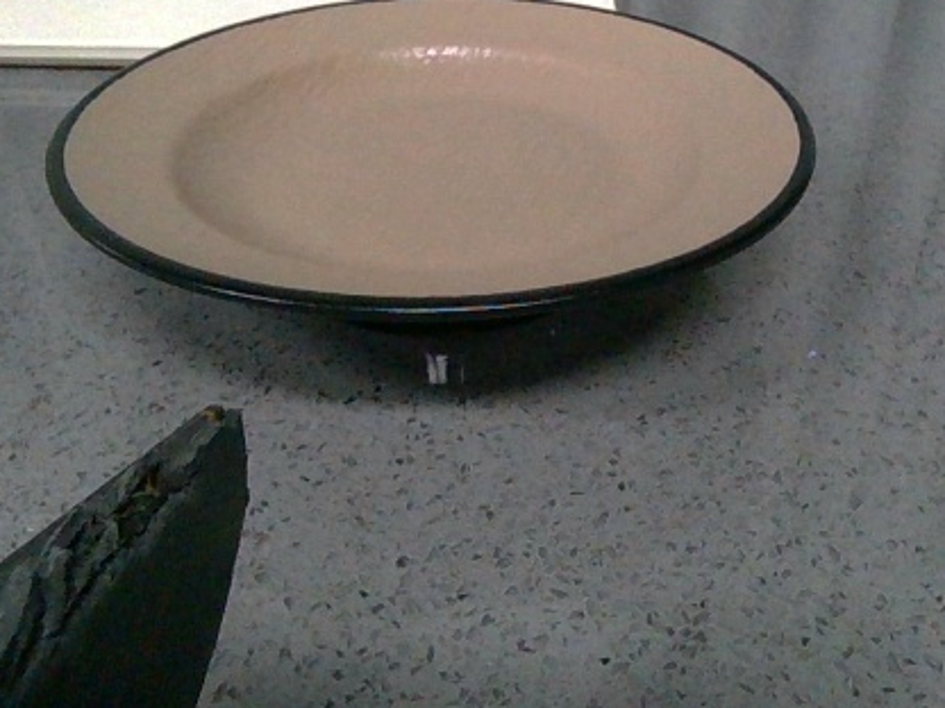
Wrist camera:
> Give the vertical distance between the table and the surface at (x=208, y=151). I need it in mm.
29 millimeters
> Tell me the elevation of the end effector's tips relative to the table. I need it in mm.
87 millimeters
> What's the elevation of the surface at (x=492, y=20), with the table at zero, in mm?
48 millimeters
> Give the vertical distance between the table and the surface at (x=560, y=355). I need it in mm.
0 millimeters
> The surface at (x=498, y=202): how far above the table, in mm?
16 millimeters
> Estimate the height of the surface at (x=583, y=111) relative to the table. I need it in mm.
28 millimeters
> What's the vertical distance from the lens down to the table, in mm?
158 millimeters
